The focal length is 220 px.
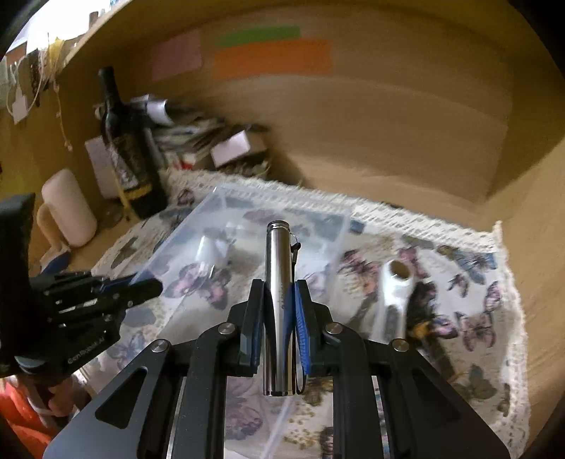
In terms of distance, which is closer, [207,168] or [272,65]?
[272,65]

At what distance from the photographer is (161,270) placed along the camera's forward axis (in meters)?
0.249

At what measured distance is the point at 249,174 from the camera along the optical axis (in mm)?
343

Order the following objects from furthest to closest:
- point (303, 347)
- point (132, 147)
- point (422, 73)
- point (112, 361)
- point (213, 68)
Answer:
1. point (213, 68)
2. point (132, 147)
3. point (422, 73)
4. point (112, 361)
5. point (303, 347)

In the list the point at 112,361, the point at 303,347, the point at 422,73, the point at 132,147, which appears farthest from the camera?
the point at 132,147

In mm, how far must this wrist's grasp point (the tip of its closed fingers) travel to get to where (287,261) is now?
25

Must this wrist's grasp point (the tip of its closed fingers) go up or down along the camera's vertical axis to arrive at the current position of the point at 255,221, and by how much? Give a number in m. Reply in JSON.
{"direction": "up", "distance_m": 0.055}

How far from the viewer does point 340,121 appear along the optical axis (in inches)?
12.06

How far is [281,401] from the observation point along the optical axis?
14.7 centimetres

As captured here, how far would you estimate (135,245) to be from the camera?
29.6 centimetres

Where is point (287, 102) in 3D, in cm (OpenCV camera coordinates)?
(1.8, -21.9, 31.6)

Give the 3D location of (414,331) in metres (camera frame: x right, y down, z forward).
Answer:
(0.140, 0.099, 0.173)

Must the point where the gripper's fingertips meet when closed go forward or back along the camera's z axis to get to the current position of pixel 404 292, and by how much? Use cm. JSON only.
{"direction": "forward", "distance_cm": 5.9}

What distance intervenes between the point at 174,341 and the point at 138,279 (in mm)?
76

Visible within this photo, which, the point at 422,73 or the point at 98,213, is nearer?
the point at 422,73

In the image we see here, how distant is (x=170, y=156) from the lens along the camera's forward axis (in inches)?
13.02

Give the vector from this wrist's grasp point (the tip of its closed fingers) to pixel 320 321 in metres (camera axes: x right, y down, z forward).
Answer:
(0.017, 0.000, -0.043)

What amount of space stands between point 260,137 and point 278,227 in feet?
0.943

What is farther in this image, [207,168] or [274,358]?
[207,168]

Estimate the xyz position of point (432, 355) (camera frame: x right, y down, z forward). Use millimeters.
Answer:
(154, 119, 150)

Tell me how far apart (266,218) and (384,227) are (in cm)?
17.3

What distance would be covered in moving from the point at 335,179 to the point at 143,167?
337 mm

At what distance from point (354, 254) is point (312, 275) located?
0.064 meters

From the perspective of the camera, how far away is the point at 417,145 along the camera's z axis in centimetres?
27.5

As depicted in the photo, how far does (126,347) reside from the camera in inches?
6.84

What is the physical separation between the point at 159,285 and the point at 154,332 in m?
0.074

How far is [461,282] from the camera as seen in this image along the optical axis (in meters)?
0.208
